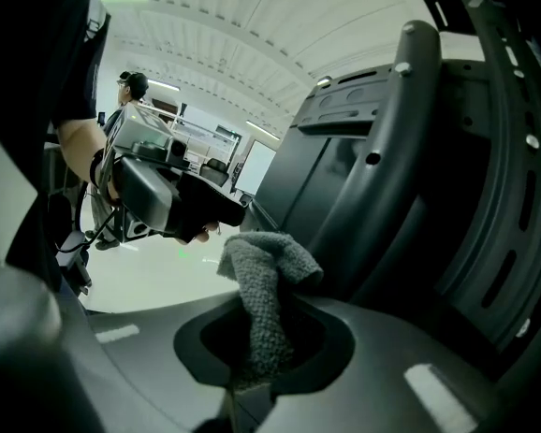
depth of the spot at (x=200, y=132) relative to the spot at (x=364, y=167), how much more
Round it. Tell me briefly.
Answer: 3.76 metres.
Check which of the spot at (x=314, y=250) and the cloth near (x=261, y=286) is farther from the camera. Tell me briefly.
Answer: Farther: the spot at (x=314, y=250)
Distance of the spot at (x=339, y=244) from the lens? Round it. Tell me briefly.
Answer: 0.10 metres or so.
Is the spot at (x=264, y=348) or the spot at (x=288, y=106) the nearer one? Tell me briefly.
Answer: The spot at (x=264, y=348) is nearer the lens.
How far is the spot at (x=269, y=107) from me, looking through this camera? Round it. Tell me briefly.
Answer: Approximately 2.94 metres.
